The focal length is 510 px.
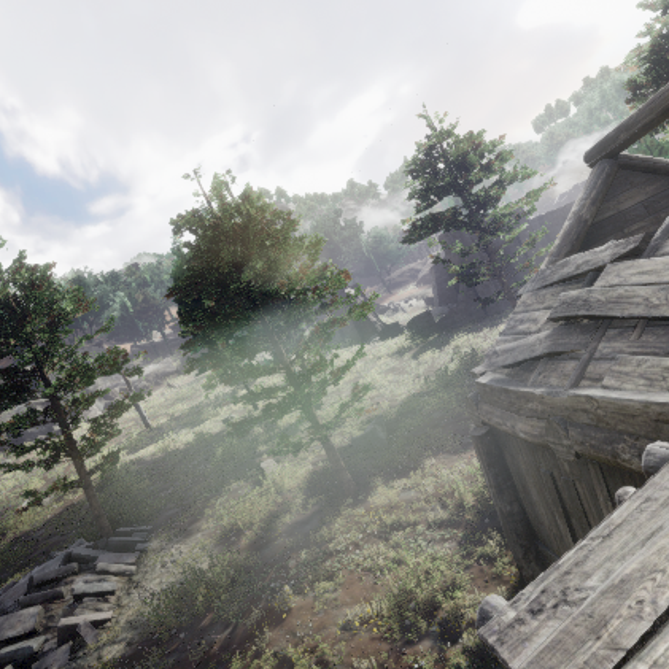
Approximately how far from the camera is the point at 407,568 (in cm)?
1016

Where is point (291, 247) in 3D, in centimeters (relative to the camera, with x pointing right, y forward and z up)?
(-118, 1327, 234)

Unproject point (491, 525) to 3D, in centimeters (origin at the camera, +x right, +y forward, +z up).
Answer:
(321, 1129, -391)

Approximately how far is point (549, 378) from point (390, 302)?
4677 centimetres

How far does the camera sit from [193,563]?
14.0 meters

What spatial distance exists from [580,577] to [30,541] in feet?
76.5

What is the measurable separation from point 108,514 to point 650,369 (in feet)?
62.4

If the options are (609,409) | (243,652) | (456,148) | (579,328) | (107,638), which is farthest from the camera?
(456,148)

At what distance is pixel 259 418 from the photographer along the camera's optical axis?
1379 cm

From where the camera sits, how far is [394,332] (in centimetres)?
3648

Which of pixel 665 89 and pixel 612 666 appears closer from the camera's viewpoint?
pixel 612 666

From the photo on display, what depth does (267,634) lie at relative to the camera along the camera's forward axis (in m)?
10.1

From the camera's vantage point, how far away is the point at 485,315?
33159 mm

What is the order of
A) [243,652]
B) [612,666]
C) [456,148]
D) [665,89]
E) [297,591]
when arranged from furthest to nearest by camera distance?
[456,148], [297,591], [243,652], [665,89], [612,666]

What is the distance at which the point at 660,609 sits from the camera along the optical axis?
124 inches

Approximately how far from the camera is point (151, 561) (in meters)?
15.2

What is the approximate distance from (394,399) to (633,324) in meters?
16.4

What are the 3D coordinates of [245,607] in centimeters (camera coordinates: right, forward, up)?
(-196, 1128, -579)

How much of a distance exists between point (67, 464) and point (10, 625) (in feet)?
60.5

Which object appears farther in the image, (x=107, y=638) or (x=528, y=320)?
(x=107, y=638)

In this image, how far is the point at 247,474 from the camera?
60.7ft

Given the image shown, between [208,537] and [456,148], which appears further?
[456,148]

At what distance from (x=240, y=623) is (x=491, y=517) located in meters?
5.70
